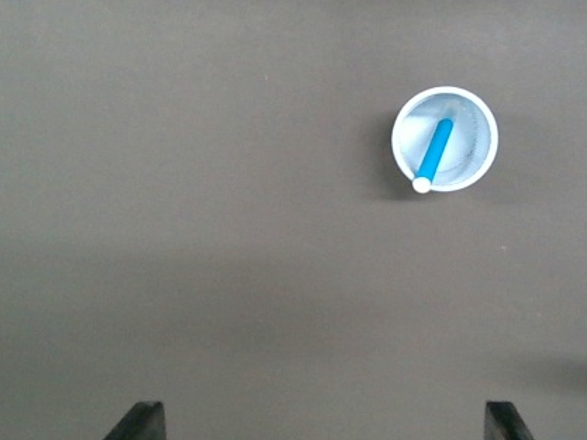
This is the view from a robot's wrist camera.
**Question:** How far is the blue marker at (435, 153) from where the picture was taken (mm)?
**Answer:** About 482 millimeters from the camera.

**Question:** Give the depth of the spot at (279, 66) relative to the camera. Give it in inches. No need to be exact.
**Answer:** 23 inches.

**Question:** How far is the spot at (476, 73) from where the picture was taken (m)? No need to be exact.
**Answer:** It's about 0.54 meters away.

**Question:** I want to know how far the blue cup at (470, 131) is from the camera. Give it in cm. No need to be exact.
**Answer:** The blue cup at (470, 131) sits about 53 centimeters away.

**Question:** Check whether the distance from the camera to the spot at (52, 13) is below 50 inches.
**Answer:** yep

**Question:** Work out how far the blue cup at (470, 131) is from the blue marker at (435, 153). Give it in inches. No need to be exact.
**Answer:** About 3 inches apart.

